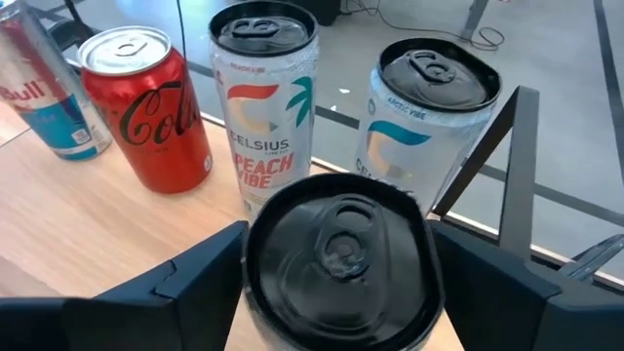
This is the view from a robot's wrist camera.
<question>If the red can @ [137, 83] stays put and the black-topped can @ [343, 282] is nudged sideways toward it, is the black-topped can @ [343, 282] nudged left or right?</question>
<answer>Left.</answer>
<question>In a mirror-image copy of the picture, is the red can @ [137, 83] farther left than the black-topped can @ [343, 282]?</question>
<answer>No.</answer>
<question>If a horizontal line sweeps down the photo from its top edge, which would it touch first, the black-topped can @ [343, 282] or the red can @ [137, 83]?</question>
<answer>The red can.</answer>
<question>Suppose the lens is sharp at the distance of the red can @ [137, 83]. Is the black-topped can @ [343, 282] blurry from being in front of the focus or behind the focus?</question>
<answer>In front of the focus.</answer>
